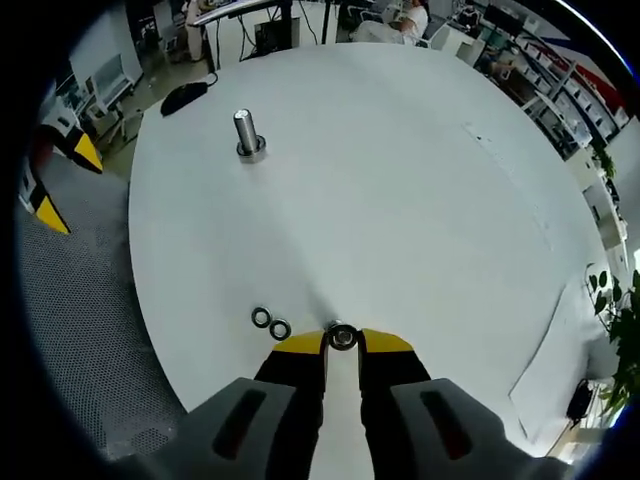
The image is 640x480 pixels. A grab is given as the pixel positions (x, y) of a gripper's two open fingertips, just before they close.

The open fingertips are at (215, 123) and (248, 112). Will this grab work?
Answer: No

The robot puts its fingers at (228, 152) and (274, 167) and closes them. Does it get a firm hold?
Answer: No

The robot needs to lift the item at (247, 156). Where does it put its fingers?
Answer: [[230, 140], [263, 126]]

